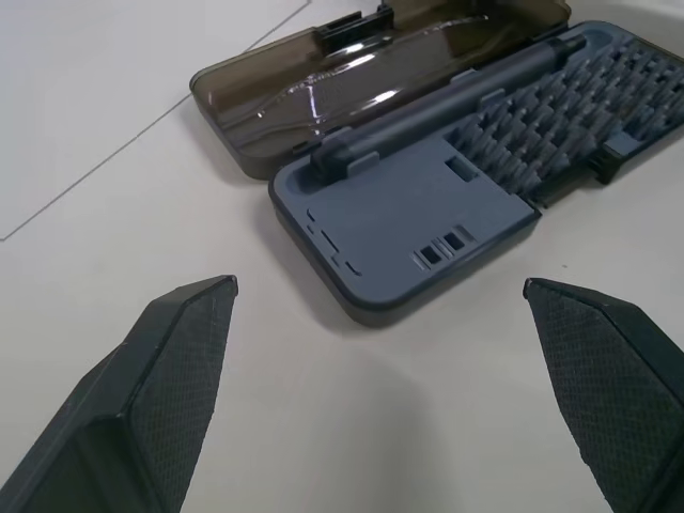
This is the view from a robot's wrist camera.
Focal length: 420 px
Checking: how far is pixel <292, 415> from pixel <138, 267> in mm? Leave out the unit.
88
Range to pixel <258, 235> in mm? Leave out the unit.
172
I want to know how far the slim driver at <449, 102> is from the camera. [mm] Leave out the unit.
181
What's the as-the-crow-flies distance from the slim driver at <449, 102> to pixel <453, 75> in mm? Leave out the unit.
43
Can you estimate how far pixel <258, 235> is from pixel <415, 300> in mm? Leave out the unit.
70
